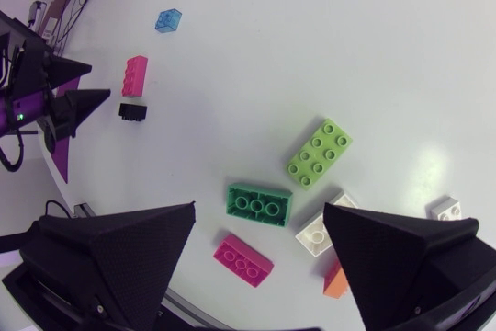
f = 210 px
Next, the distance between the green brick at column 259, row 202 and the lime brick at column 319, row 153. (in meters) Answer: The distance is about 0.078 meters.
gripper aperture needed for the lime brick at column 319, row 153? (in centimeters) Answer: Somewhere near 3.0 centimeters.
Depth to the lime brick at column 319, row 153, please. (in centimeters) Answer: The camera is 18.1 centimeters from the lime brick at column 319, row 153.
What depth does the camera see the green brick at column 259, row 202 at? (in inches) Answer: That's 8.2 inches.
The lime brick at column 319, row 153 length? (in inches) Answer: Somewhere around 2.4 inches.
